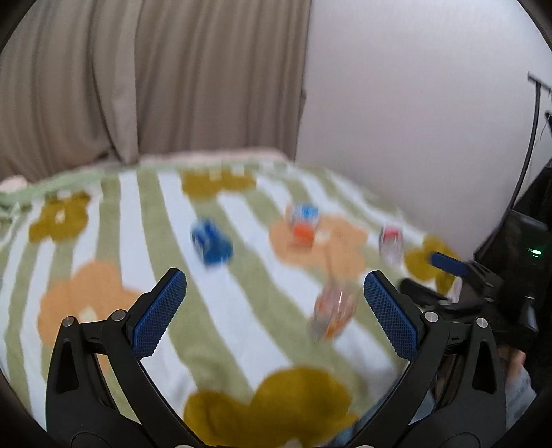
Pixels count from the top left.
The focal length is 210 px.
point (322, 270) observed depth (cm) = 41.5
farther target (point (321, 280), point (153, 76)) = point (153, 76)
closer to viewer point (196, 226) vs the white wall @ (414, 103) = point (196, 226)
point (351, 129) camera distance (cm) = 92.1
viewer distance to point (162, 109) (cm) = 82.6
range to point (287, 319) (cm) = 30.6
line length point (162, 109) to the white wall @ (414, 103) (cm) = 111.2
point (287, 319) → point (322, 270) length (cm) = 14.3
